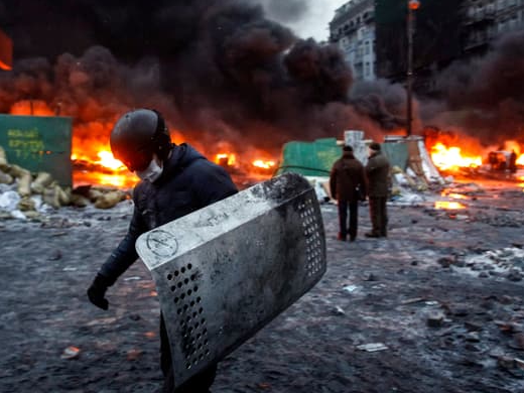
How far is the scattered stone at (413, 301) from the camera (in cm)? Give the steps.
Opposite edges: (401, 302), (426, 299)
Actual span ≈ 23.0 cm
Span in the image = √((426 - 401)² + (302 - 299)²) = 25 px
Focal length ≈ 440 px
Depth = focal length · actual span / span in the image = 440 · 23.0 / 25 = 404.8 cm
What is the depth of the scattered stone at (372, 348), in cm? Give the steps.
Opposite edges: (356, 348), (387, 346)
Actual span ≈ 22.4 cm
Span in the image = √((387 - 356)² + (348 - 346)²) = 31 px
Depth = focal length · actual span / span in the image = 440 · 22.4 / 31 = 317.9 cm
